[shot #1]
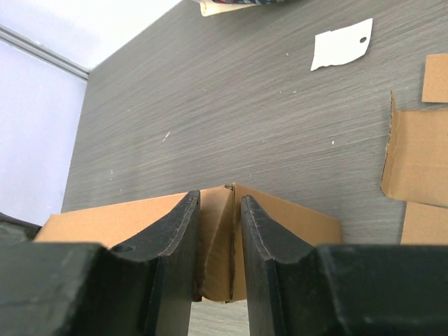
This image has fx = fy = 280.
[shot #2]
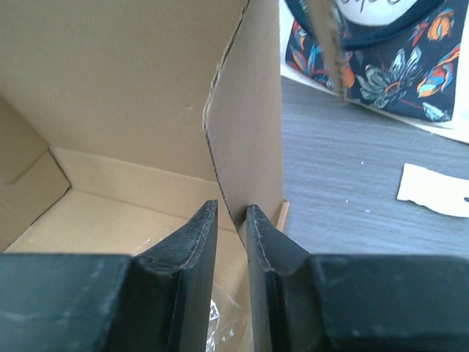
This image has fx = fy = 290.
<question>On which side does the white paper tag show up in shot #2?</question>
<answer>Right</answer>
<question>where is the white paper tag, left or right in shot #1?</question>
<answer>Right</answer>
